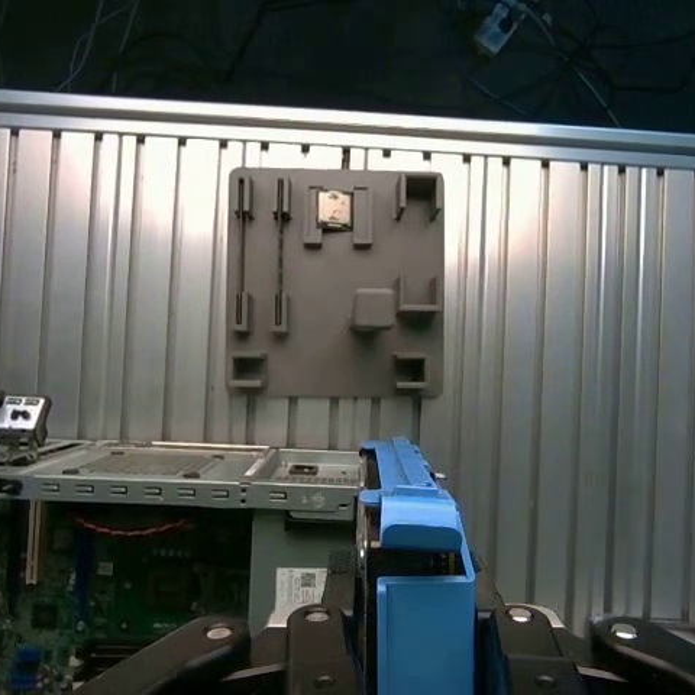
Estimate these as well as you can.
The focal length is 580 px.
* **d(the flat grey plastic fixture plate @ (333, 333), the bright blue plastic carrier @ (416, 581)):** 44.0 cm
* **estimated width of the flat grey plastic fixture plate:** 20.2 cm
* **the flat grey plastic fixture plate range from camera:** 54.6 cm
